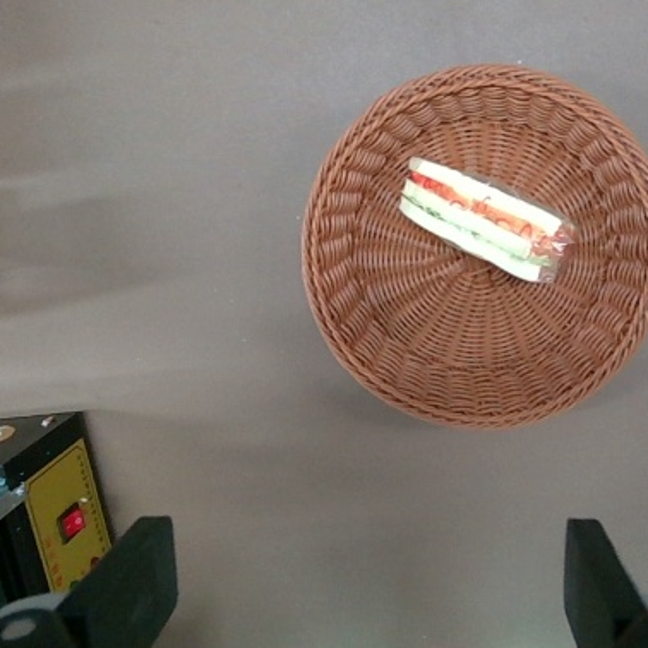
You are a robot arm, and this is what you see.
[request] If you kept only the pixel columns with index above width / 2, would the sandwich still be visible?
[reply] Yes.
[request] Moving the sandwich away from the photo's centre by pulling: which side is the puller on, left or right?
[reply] Right.
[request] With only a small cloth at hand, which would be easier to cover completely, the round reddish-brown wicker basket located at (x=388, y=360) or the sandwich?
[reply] The sandwich.
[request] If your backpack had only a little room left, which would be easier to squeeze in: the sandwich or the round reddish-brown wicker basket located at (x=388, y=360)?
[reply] The sandwich.
